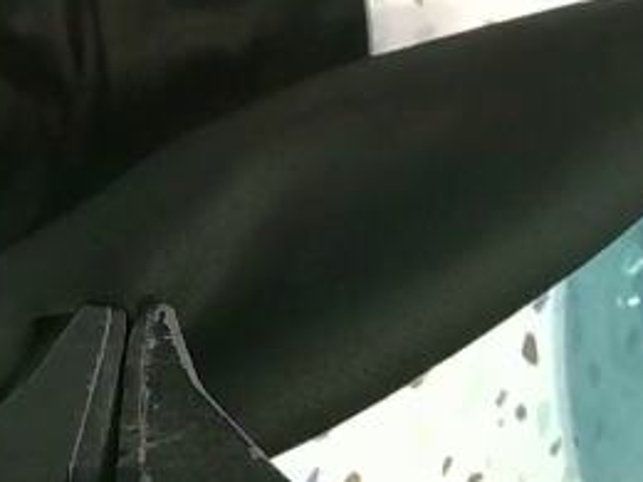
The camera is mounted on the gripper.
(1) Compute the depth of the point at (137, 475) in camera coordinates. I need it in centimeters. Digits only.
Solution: 8.2
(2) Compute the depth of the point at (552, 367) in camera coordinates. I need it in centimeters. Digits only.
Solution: 49.9
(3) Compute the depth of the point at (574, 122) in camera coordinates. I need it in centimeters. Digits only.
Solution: 20.7
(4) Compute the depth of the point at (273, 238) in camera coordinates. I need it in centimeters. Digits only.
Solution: 17.5
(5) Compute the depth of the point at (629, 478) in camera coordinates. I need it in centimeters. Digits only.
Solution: 55.4
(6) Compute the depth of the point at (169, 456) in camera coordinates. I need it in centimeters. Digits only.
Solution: 8.6
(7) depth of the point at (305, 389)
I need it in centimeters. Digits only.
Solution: 17.3
